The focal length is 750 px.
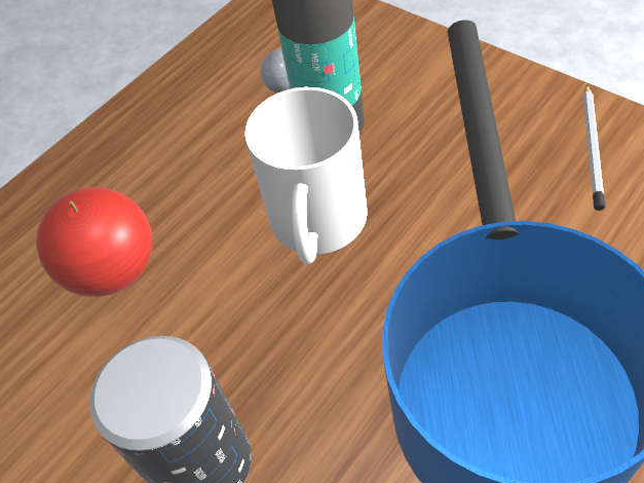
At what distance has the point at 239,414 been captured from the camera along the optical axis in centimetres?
52.0

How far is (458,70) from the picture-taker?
1.742 feet

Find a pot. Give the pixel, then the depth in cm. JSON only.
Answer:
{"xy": [526, 340], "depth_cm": 52.2}

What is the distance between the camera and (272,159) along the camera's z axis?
592 mm

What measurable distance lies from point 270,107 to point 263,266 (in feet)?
0.41

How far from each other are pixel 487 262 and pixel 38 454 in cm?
33.3

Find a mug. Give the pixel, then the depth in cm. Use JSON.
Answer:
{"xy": [323, 185], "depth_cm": 52.6}

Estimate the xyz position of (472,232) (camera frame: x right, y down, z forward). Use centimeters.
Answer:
(9.6, -0.6, 47.1)

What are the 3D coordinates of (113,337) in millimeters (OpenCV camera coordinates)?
(-156, 72, 568)

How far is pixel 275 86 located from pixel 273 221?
0.517 ft

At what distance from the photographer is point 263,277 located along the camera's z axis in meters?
0.58

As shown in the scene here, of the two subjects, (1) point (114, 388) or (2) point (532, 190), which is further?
(2) point (532, 190)

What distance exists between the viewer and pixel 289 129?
1.913ft

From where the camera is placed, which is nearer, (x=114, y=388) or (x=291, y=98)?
(x=114, y=388)

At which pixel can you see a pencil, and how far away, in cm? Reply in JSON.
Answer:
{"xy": [594, 151], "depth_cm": 60.9}

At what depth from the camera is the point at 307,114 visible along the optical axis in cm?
57.4

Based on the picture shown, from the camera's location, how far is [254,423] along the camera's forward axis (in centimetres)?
51.5

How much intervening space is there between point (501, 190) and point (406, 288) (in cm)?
9.3

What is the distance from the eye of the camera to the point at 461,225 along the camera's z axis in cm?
59.1

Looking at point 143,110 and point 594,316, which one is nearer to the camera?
point 594,316
